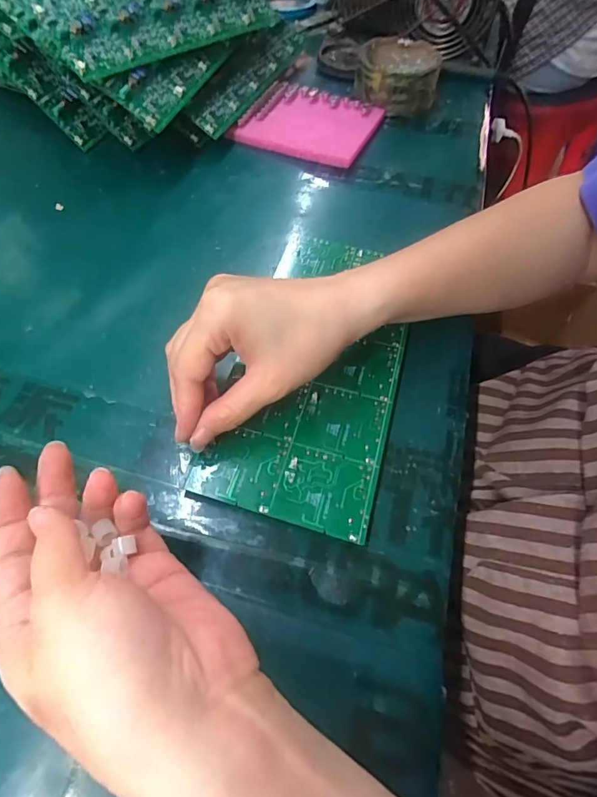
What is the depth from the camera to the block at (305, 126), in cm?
48.2
